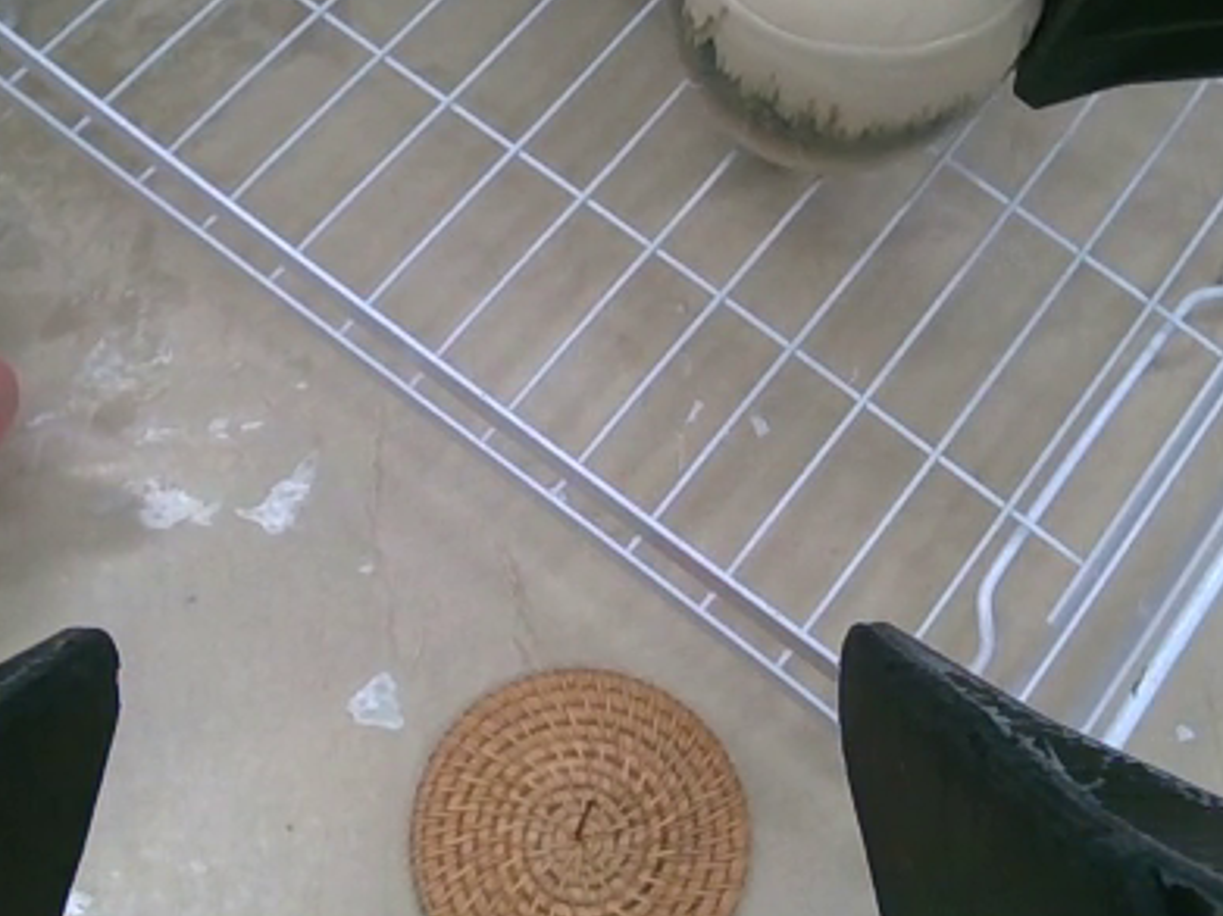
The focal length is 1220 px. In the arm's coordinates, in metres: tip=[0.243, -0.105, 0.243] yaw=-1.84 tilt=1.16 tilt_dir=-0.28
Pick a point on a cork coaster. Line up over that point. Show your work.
Cork coaster: at (580, 826)
Where the gripper would land: (481, 774)
Error right in the image ≈ 0.030 m
Error up in the image ≈ -0.015 m
Image right, in the arm's axes = (cos(yaw), sin(yaw)) = (cos(-1.84), sin(-1.84)) = (-0.266, -0.964)
Image up, in the arm's axes = (-sin(yaw), cos(yaw)) = (0.964, -0.266)
Move = error right · image right + error up · image up = 0.030 · (-0.266, -0.964) + (-0.015) · (0.964, -0.266) = (-0.022, -0.025) m
New position = tip + move = (0.243, -0.105) + (-0.022, -0.025) = (0.221, -0.130) m
Distance to move = √((-0.022)² + (-0.025)²) = 0.033 m
Lined up already (within 0.02 m)? 0.033 ≥ 0.02, so no
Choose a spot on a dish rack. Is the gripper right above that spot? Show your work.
Dish rack: at (989, 392)
Where the gripper would land: (481, 774)
Error right in the image ≈ 0.170 m
Error up in the image ≈ 0.126 m
Image right, in the arm's axes = (cos(yaw), sin(yaw)) = (cos(-1.84), sin(-1.84)) = (-0.266, -0.964)
Image up, in the arm's axes = (-sin(yaw), cos(yaw)) = (0.964, -0.266)
Move = error right · image right + error up · image up = 0.170 · (-0.266, -0.964) + 0.126 · (0.964, -0.266) = (0.076, -0.197) m
New position = tip + move = (0.243, -0.105) + (0.076, -0.197) = (0.319, -0.302) m
Distance to move = √(0.076² + (-0.197)²) = 0.211 m
Lined up (within 0.02 m)? 0.211 ≥ 0.02, so no
